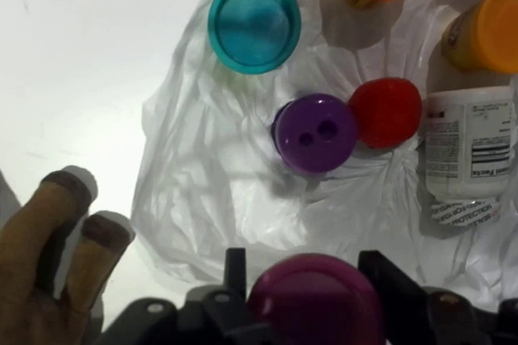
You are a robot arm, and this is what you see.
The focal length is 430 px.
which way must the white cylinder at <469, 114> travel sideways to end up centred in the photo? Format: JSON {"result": "left"}
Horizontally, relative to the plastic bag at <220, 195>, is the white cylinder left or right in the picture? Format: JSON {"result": "right"}
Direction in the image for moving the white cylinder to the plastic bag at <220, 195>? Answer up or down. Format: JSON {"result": "down"}
